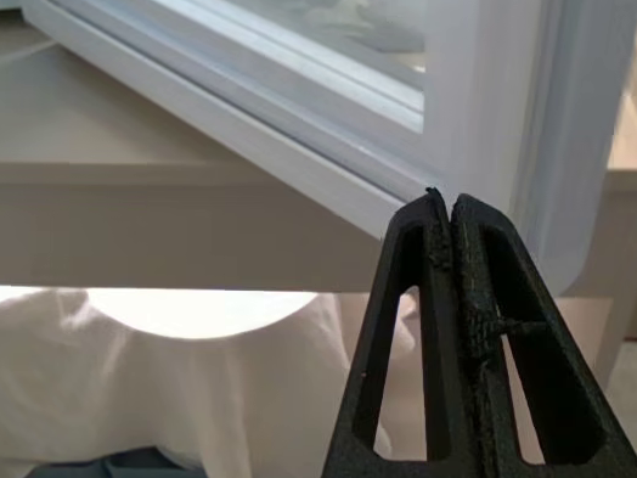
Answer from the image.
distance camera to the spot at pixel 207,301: 0.679 m
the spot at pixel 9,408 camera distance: 0.751 m
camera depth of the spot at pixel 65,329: 0.703 m
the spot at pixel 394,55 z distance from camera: 0.339 m
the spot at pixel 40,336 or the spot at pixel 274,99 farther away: the spot at pixel 40,336
